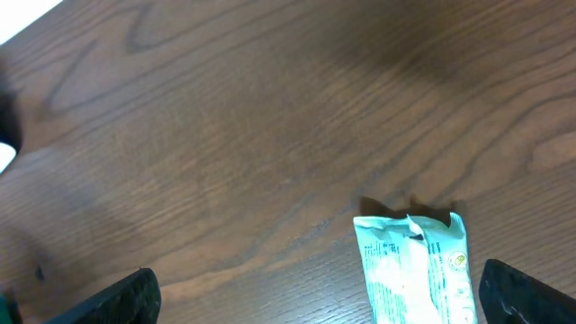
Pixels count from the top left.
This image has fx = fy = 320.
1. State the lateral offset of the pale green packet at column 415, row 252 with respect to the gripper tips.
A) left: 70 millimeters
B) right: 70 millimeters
B) right: 70 millimeters
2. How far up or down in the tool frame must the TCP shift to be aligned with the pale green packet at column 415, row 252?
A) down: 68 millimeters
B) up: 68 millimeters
A) down: 68 millimeters
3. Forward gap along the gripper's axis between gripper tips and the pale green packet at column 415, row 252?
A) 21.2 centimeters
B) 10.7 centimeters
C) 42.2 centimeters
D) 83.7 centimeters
B) 10.7 centimeters
